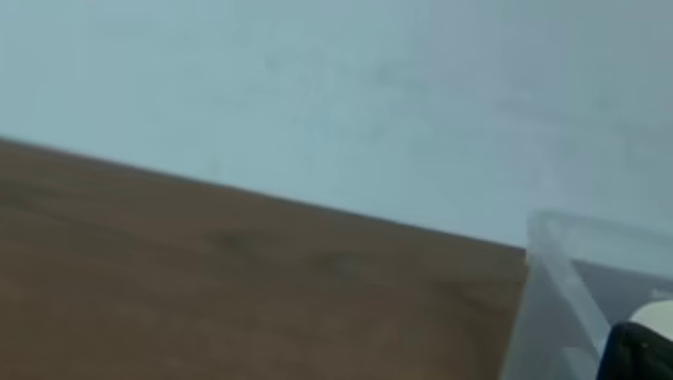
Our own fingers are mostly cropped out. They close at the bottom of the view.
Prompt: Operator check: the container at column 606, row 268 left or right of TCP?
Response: right

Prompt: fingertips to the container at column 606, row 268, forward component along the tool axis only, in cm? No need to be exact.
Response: 28

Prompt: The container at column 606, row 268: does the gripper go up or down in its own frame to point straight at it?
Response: down

